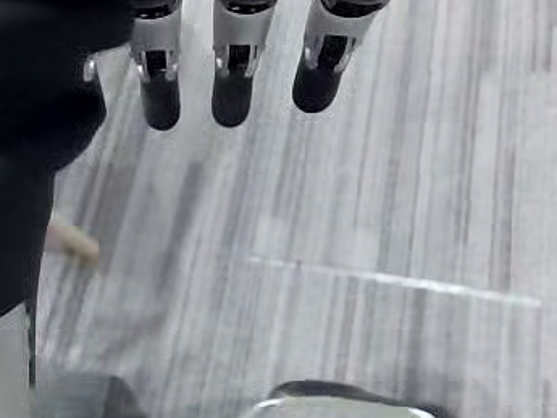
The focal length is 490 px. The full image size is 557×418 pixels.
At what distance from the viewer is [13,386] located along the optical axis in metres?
0.088

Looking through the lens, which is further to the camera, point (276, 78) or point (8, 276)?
point (276, 78)

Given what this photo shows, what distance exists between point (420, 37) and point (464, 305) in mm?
350

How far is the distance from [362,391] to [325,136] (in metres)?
0.310

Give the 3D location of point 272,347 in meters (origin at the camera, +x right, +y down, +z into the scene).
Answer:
(-0.008, 0.159, 0.564)

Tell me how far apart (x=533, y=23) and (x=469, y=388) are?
45.3 centimetres

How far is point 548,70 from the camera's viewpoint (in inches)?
25.79

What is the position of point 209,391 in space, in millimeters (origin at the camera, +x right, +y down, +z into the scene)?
(-80, 210, 552)

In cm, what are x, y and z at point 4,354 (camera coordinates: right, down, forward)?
(-4.9, 2.6, 8.0)

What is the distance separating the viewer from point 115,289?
60.4cm

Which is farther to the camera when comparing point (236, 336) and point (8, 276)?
point (236, 336)

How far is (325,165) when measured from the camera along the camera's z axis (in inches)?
25.08

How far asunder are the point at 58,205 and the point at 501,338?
56.5 cm

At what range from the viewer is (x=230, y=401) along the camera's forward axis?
1.795 feet

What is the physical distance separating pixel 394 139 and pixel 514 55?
17.8 centimetres

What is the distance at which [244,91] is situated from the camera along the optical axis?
151 millimetres

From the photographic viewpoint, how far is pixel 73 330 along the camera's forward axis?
59.0 cm

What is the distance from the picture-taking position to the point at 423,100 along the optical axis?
2.152 ft

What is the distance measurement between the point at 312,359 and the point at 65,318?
0.316 metres

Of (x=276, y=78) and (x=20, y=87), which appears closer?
(x=20, y=87)

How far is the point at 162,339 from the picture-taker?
577 millimetres
